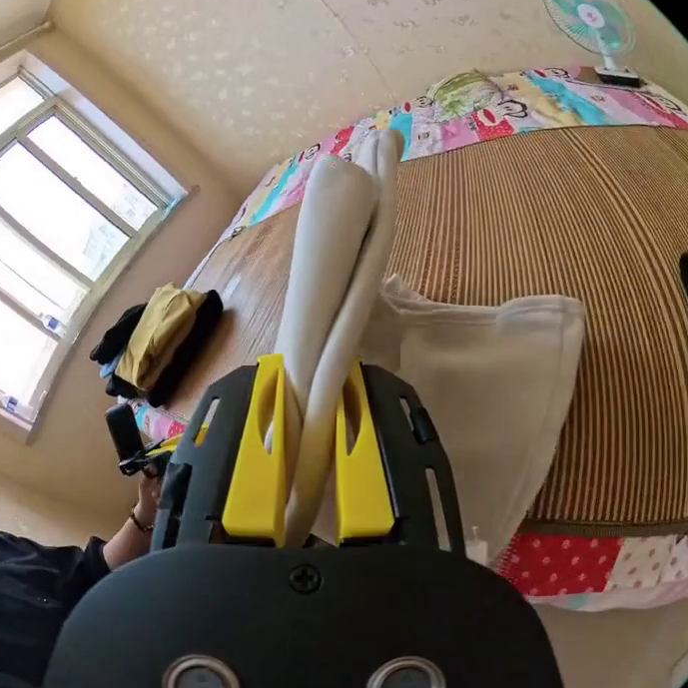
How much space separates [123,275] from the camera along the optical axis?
1.470m

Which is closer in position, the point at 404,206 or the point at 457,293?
the point at 457,293

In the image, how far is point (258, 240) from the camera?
1.119 meters

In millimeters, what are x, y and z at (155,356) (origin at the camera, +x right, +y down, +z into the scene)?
(-574, 32, 723)

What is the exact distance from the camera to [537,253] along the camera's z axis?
0.414 metres

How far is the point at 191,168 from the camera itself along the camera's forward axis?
184.4 centimetres

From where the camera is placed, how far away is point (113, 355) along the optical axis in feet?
2.850

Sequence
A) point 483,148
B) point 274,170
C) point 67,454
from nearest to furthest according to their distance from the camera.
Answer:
point 483,148 < point 67,454 < point 274,170

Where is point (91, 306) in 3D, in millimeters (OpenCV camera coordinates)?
(-1637, -288, 1335)

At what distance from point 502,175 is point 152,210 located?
8.204ft

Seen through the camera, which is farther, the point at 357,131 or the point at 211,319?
the point at 357,131

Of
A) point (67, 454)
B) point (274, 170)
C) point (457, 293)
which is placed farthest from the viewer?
point (274, 170)

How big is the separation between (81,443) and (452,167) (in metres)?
2.353

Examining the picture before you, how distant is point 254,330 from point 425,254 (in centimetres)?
46.5

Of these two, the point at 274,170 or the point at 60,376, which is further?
the point at 274,170

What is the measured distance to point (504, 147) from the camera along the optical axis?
63.5cm

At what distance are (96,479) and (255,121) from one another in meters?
2.776

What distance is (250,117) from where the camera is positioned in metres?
1.572

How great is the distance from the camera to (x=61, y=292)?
124.7 centimetres

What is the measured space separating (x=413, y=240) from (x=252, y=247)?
774mm

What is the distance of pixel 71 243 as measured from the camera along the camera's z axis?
1.301 meters

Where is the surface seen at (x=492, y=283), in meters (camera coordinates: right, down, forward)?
(0.250, -0.103, 0.433)

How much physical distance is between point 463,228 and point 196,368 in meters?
0.811
